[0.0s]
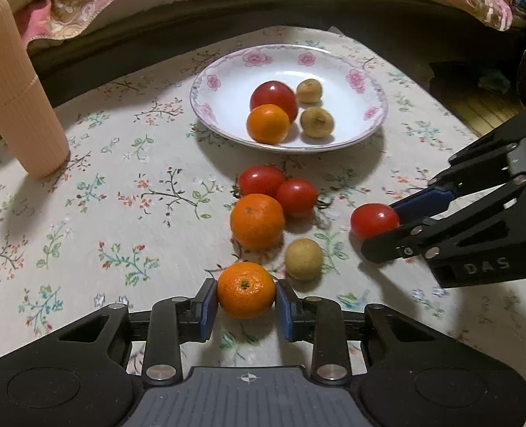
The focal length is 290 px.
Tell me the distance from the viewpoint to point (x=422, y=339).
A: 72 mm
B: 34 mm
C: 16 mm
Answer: A
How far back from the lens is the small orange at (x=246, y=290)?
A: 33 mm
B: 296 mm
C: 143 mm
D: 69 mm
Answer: C
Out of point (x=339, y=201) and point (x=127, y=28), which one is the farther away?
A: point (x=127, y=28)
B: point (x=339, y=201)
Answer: A
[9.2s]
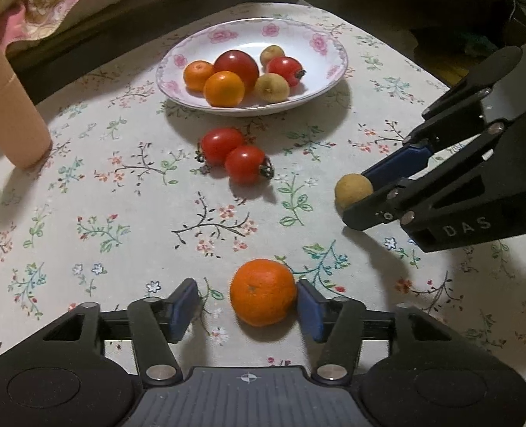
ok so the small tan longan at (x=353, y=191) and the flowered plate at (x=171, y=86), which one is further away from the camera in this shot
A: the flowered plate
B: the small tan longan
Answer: A
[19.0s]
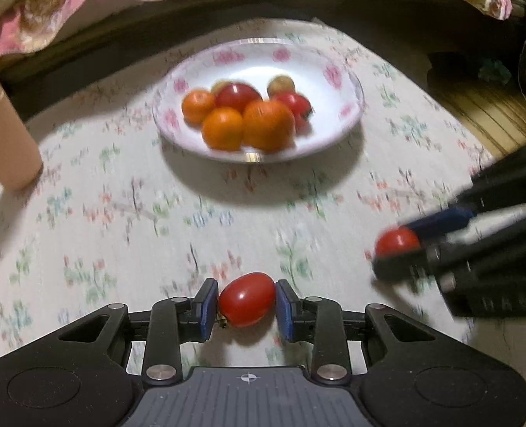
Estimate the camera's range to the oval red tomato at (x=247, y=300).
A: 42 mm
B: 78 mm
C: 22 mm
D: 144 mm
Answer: D
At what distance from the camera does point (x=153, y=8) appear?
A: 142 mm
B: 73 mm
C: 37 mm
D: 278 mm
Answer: D
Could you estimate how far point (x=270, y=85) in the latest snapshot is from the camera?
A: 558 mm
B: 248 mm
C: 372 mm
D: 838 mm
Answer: B
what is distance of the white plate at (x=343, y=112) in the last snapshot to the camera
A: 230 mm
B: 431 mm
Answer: A
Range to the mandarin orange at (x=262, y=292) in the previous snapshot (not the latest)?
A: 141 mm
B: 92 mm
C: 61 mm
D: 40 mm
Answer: A
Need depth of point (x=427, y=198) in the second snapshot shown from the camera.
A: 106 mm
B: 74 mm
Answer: A
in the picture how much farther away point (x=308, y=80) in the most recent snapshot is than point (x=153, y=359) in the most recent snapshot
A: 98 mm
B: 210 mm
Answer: B
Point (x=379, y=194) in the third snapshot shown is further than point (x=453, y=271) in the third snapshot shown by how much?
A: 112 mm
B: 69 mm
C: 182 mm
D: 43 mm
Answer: A
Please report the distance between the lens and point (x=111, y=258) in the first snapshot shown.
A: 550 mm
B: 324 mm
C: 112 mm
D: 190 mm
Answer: D
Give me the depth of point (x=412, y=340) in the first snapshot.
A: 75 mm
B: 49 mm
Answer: A
